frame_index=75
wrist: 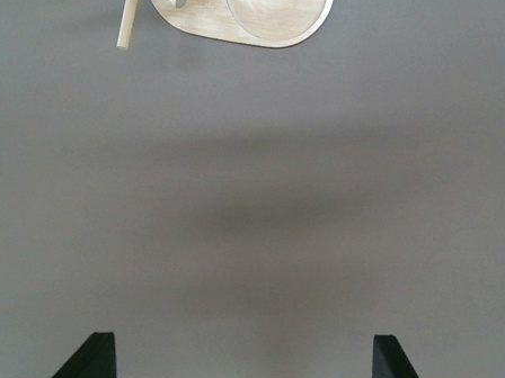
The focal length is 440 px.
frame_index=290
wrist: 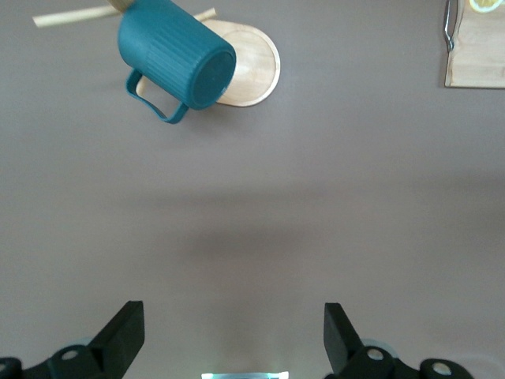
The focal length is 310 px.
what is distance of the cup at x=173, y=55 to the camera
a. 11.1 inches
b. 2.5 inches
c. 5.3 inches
a
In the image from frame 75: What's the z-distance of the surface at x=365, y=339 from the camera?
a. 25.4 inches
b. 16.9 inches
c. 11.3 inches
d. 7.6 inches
a
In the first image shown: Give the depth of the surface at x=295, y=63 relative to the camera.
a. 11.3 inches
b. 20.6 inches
b
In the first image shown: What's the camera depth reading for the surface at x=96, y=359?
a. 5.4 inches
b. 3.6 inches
a
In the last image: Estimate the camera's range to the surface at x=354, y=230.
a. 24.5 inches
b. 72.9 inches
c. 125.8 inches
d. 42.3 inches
a
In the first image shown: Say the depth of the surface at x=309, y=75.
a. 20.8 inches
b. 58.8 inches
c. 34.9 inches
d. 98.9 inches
a
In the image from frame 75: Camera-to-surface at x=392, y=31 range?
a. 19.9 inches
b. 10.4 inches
a
